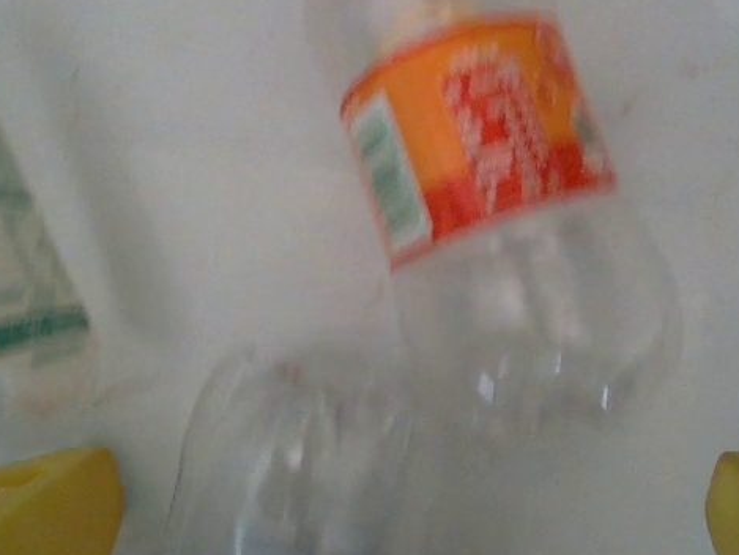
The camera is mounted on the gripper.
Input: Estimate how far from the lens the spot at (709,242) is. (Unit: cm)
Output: Around 17cm
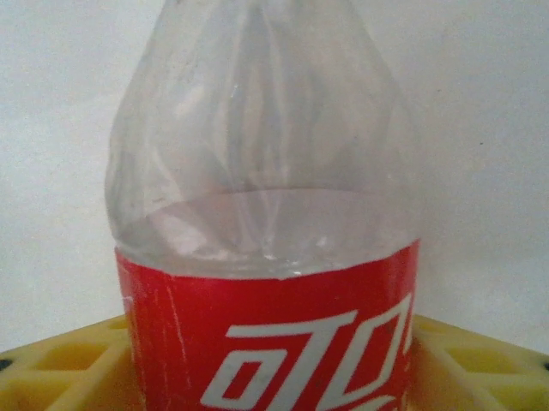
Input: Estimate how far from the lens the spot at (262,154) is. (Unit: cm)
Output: Around 10cm
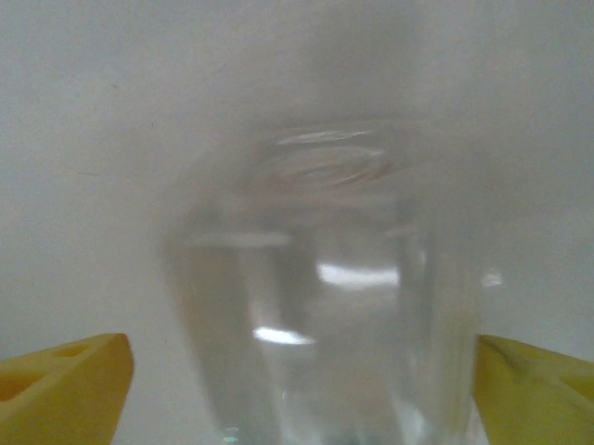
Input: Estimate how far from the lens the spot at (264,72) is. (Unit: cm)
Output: Around 10cm
